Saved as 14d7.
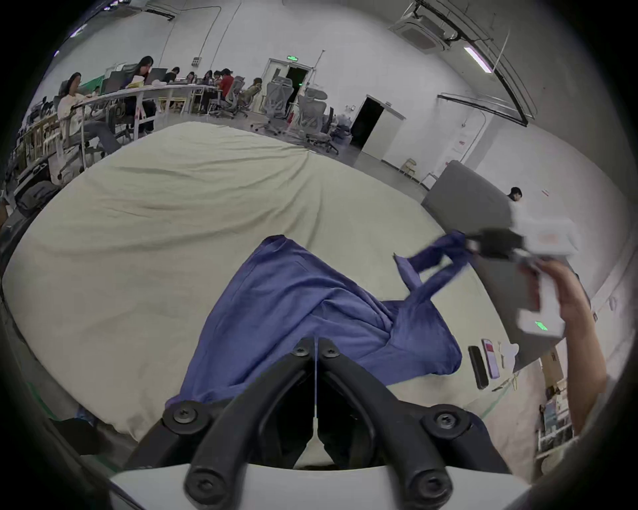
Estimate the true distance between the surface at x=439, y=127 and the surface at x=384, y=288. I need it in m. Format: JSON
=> {"result_m": 8.660}
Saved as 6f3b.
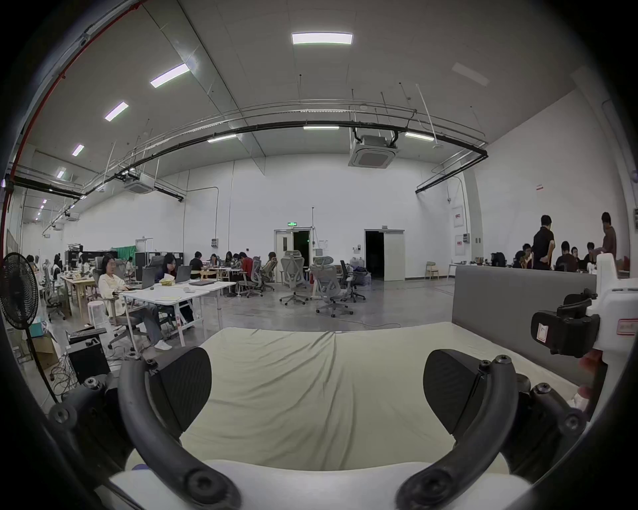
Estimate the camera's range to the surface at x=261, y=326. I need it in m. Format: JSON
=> {"result_m": 2.775}
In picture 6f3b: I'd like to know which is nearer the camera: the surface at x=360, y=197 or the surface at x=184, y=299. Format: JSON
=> {"result": "surface at x=184, y=299"}
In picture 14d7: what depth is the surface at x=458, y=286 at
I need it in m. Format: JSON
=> {"result_m": 0.677}
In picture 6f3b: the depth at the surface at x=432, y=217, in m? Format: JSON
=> {"result_m": 7.225}
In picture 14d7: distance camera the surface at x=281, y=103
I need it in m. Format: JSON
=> {"result_m": 2.789}
